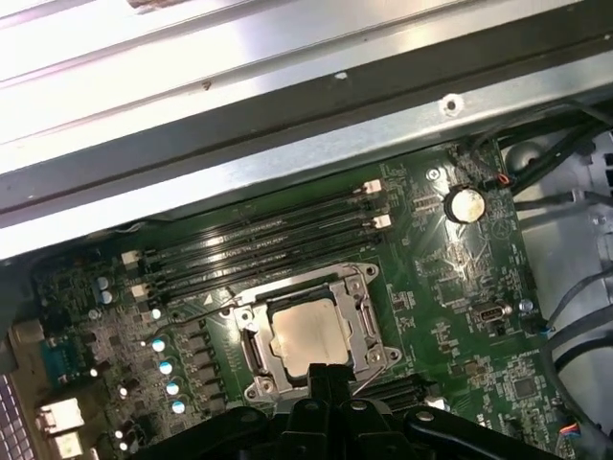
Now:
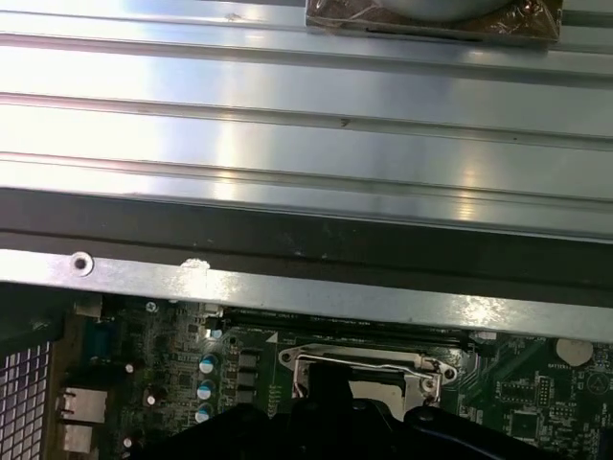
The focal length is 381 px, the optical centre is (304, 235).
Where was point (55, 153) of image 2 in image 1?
out of view
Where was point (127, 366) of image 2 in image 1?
[91, 371]
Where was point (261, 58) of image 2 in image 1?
[105, 56]
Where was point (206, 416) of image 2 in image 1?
[175, 386]
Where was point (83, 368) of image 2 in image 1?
[54, 387]
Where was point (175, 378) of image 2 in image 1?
[140, 366]
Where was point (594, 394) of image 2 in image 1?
[501, 239]
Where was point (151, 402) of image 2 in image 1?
[124, 392]
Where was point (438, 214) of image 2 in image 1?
hidden
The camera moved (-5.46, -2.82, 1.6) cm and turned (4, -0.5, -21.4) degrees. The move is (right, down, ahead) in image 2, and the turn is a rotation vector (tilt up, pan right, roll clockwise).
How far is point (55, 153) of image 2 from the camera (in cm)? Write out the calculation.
Same point in image 1: out of view, so can't triangulate
Depth ≈ 24.7 cm
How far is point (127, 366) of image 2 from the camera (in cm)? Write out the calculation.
Same point in image 1: (91, 371)
Lens distortion: small
Without the rotation = (91, 371) rotated by (-4, 0.5, 21.4) degrees = (51, 311)
Parallax in x = 51 - 127 = -76 px
Pixels from centre = 51 - 304 = -253 px
Depth = (focal length * move right - pixels from centre * move ahead) / parallax = (381 * (-5.46) - (-253) * 1.6) / (-76) = (-2080.26 - (-404.8)) / (-76) = -1675.46 / (-76) = 22.0 cm
